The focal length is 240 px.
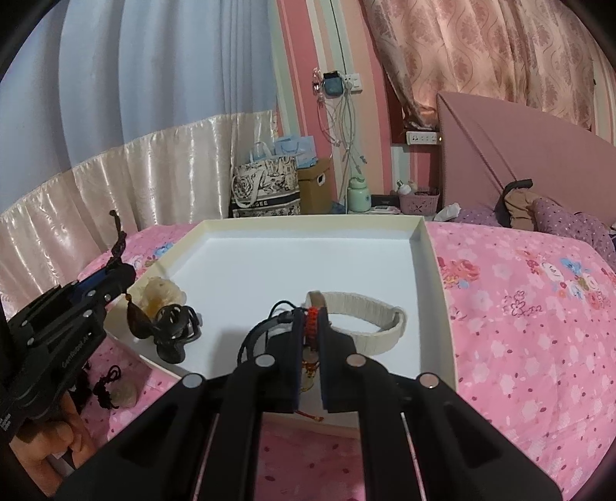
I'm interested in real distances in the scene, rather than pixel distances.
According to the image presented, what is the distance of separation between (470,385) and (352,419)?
0.291ft

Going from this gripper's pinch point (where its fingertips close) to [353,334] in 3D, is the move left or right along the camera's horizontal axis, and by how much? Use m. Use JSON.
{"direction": "right", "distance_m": 0.028}

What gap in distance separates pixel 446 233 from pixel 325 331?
25.6 cm

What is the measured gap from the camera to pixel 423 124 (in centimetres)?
88.2

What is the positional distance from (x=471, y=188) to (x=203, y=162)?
1055 mm

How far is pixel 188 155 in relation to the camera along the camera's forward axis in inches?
24.28

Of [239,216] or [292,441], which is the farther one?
[239,216]

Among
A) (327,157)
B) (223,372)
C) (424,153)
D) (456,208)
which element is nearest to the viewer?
(223,372)

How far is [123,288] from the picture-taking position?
0.141 metres

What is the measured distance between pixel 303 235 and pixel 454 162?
0.876 m

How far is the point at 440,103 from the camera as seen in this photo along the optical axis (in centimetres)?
74.9

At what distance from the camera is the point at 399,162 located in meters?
1.027

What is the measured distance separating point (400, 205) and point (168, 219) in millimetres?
974

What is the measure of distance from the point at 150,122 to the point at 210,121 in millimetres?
194

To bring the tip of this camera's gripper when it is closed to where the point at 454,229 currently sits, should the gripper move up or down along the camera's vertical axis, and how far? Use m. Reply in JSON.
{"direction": "up", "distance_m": 0.068}

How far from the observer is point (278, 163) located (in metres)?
0.797

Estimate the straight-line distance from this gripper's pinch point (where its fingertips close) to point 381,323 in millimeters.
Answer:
81

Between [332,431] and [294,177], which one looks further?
[294,177]

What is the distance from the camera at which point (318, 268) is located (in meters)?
0.267

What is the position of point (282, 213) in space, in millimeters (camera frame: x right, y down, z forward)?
(-98, -144, 864)

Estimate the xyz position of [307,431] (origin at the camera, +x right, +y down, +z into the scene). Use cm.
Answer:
(-0.1, 11.5, 12.2)

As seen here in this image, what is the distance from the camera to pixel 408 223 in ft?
0.902

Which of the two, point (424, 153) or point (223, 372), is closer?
point (223, 372)

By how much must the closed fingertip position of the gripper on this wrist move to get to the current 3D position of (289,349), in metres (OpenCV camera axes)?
(-0.008, 0.000, -0.044)

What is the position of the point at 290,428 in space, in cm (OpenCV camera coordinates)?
(-1.2, 11.6, 12.5)

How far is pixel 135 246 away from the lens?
41.5 cm

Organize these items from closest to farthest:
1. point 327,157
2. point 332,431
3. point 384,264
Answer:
point 332,431
point 384,264
point 327,157
